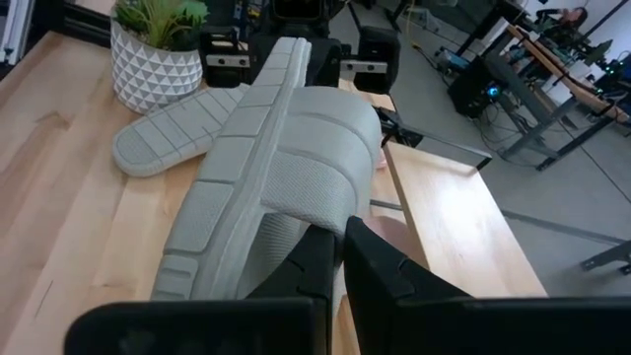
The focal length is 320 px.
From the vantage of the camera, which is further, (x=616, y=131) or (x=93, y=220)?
(x=616, y=131)

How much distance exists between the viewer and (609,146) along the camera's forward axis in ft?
14.777

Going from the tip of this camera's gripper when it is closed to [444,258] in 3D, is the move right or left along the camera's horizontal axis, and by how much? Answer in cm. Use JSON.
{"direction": "right", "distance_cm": 14.3}

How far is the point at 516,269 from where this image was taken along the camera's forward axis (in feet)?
1.395

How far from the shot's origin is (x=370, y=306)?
0.248ft

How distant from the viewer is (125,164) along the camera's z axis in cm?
41.6

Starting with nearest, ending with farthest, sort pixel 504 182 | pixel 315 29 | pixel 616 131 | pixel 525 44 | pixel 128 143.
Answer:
pixel 315 29 < pixel 128 143 < pixel 504 182 < pixel 525 44 < pixel 616 131

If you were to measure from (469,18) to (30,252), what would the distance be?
5078mm

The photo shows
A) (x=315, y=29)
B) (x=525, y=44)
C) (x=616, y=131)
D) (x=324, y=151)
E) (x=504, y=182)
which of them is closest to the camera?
(x=324, y=151)

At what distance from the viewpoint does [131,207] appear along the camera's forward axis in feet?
1.338

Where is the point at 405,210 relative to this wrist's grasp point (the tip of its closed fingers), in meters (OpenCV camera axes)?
(0.108, 0.027, 0.307)

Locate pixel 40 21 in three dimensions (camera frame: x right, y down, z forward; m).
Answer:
(-0.444, -0.250, 0.517)

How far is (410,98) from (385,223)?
293.3cm

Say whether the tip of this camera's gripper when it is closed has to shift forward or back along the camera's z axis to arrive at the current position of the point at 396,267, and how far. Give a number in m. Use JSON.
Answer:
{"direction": "back", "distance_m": 0.038}

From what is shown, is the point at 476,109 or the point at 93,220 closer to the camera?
the point at 93,220

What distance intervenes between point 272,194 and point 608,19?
4753 millimetres

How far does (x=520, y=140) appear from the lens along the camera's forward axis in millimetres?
3124

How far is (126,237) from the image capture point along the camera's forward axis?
383mm

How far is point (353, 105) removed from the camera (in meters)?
0.125

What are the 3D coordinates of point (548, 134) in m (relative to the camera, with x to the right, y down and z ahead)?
(2.446, -0.421, 3.314)

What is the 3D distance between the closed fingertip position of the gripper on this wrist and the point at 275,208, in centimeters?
2.6

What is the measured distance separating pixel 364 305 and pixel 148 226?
1.284ft

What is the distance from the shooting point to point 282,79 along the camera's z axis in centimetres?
13.3

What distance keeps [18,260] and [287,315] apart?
41.9cm

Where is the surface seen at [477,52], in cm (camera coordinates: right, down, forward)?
(208.3, -155.5, 405.5)

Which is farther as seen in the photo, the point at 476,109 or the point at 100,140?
the point at 476,109

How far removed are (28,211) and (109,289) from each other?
5.10 inches
